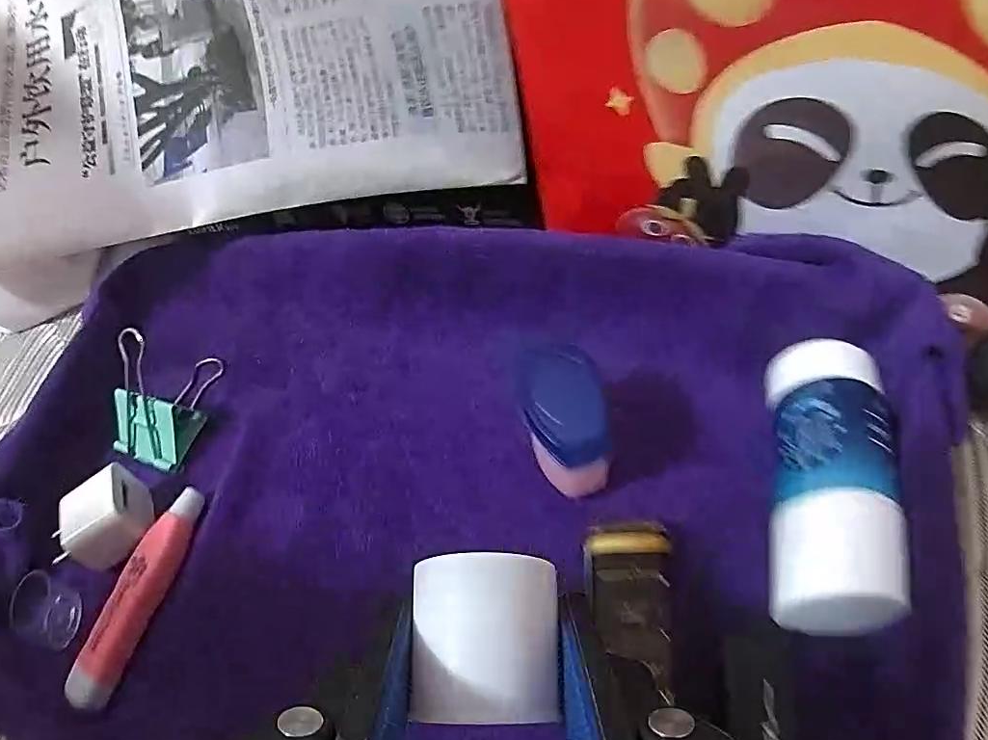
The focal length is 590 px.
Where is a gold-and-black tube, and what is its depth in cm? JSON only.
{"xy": [630, 585], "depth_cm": 14.6}
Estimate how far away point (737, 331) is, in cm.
17.3
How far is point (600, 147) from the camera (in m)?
0.171
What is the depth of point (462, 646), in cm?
10.1
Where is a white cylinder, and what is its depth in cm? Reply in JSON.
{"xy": [486, 638], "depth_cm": 10.2}
